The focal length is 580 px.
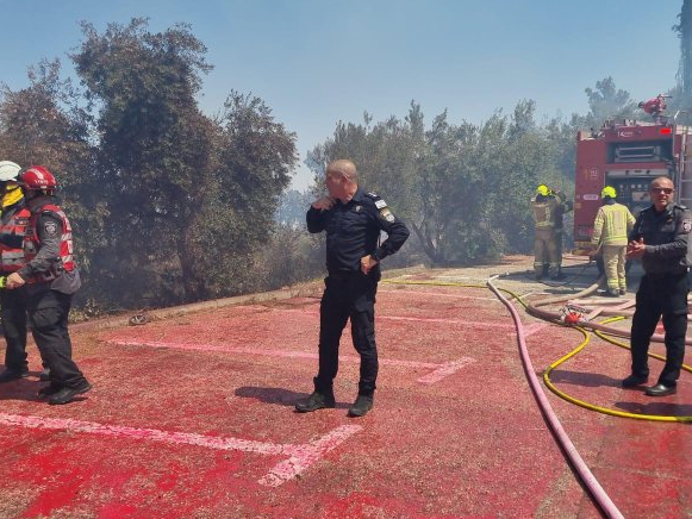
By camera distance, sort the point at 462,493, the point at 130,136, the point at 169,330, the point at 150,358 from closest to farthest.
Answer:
1. the point at 462,493
2. the point at 150,358
3. the point at 169,330
4. the point at 130,136

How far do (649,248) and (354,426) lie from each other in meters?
2.80

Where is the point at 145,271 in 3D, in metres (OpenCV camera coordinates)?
(-4.71, 0.30, 14.13)

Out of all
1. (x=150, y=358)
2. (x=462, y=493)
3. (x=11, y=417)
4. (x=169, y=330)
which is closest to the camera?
(x=462, y=493)

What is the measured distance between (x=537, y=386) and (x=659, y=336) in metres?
2.85

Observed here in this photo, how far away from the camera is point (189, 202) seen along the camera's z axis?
1366 cm

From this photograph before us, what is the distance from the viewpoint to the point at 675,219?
4.68 m

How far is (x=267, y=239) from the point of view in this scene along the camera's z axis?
14.6m

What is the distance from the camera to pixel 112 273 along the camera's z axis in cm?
1372

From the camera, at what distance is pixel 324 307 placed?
458 cm

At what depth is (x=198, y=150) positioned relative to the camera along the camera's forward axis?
43.4ft

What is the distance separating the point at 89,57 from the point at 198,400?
1097cm

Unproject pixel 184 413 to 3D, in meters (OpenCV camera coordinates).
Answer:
(-1.24, 1.19, 4.57)

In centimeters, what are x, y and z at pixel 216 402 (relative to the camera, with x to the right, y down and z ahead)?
(-105, 116, 480)

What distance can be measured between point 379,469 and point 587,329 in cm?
465

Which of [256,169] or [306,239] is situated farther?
[306,239]

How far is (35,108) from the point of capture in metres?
12.7

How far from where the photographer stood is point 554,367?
5.45 meters

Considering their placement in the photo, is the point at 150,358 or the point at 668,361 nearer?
the point at 668,361

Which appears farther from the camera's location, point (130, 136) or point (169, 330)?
point (130, 136)

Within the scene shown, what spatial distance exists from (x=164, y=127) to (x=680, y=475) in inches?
475

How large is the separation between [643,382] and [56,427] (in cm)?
474

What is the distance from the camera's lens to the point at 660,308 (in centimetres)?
475
